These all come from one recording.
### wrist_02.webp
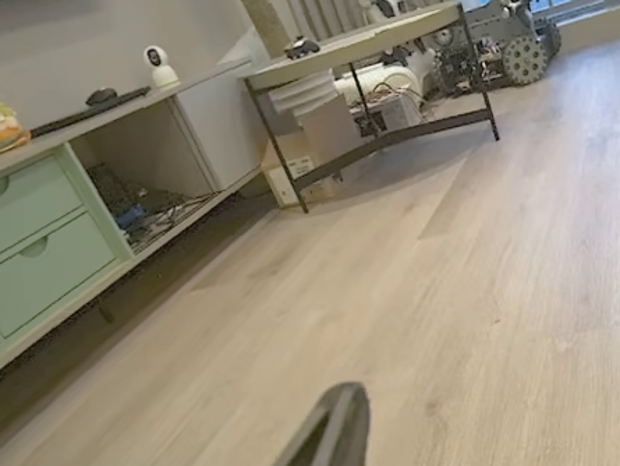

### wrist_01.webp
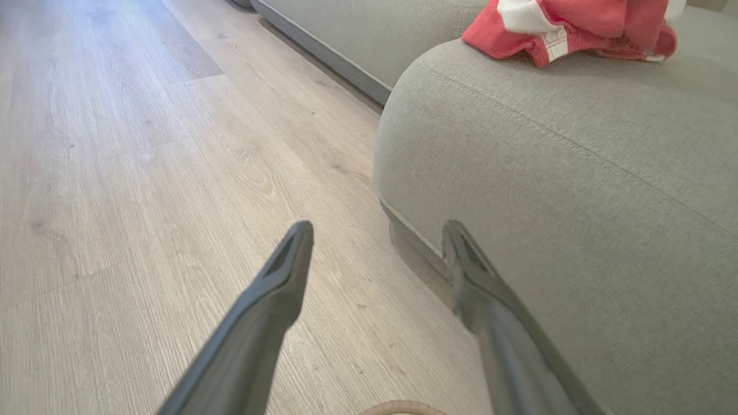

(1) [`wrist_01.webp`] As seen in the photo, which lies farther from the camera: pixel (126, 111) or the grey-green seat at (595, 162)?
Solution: pixel (126, 111)
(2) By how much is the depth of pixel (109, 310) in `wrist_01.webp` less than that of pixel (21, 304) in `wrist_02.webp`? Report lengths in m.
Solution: 1.29 meters
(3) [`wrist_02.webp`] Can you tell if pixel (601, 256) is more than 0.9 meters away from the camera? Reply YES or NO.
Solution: YES
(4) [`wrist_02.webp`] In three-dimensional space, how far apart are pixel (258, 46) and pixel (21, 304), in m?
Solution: about 1.90 meters
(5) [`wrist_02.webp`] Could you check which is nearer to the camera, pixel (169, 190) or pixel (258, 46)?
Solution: pixel (169, 190)
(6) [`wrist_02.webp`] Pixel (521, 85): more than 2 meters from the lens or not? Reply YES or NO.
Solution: YES
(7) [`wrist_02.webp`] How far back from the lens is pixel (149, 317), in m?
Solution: about 2.14 meters
